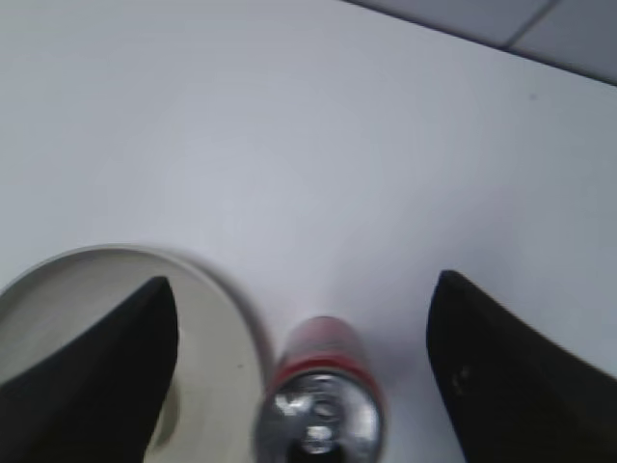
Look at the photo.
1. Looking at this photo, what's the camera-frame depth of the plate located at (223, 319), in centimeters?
Around 32.3 centimetres
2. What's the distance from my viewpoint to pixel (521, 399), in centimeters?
Around 7.9 centimetres
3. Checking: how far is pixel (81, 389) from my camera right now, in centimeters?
Around 7.2 centimetres
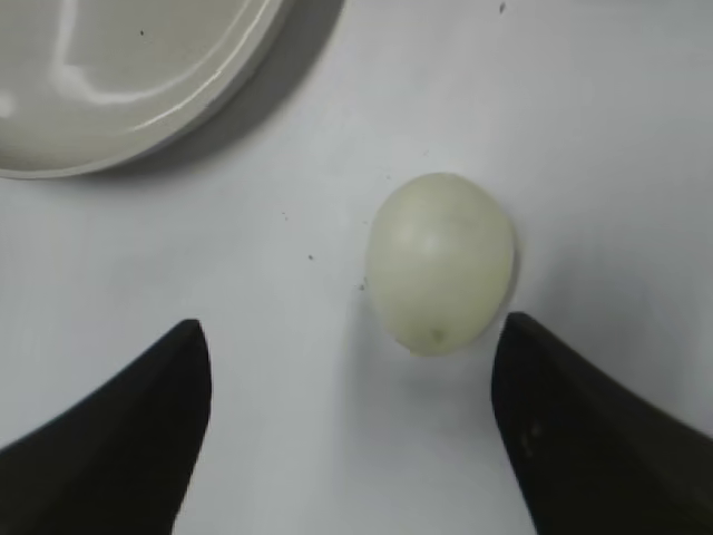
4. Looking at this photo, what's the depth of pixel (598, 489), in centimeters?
Around 7.8 centimetres
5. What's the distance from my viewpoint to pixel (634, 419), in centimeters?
Around 8.0 centimetres
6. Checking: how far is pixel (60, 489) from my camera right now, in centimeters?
Around 6.2 centimetres
